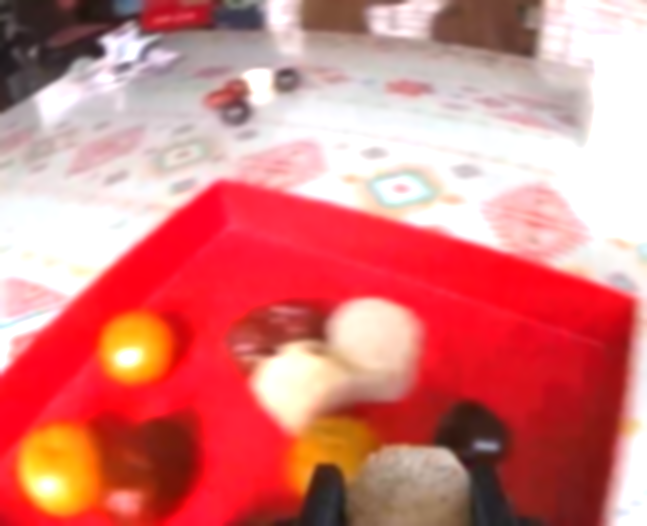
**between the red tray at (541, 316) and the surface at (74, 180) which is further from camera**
surface at (74, 180)

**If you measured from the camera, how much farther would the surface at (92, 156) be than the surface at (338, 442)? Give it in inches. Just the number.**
10.6

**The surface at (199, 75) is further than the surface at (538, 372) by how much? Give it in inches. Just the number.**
14.7

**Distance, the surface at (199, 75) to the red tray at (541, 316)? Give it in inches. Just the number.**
19.7

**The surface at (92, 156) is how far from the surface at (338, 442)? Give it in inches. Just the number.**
14.8

